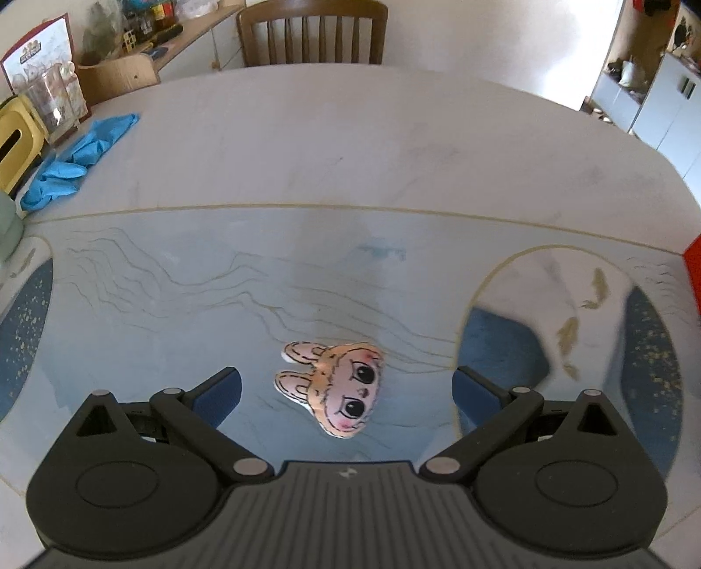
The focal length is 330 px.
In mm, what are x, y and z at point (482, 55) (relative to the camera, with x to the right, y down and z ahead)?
(466, -819, 839)

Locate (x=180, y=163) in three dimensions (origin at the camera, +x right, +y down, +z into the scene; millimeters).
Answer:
(-175, -136, 294)

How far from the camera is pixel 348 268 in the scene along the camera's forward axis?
0.749ft

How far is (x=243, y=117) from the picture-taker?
331 mm

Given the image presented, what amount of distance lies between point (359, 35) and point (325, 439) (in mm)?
1050

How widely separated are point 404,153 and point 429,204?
70 mm

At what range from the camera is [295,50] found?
2.716 ft

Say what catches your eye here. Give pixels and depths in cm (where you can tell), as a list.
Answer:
- yellow holder [17,145]
- wooden chair [313,8]
- small flat bunny-face toy [334,389]: 15.9 cm

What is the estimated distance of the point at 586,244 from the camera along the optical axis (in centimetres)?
24.2

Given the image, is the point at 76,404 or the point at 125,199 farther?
the point at 125,199

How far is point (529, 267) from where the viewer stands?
9.01 inches

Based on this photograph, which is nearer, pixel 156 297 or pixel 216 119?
pixel 156 297

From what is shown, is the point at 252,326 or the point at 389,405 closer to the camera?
the point at 389,405

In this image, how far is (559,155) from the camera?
0.307 metres

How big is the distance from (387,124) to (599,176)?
0.888ft

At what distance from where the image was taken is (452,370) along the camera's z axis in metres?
0.192

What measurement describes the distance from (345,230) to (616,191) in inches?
13.44

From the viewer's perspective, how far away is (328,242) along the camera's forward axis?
0.786ft
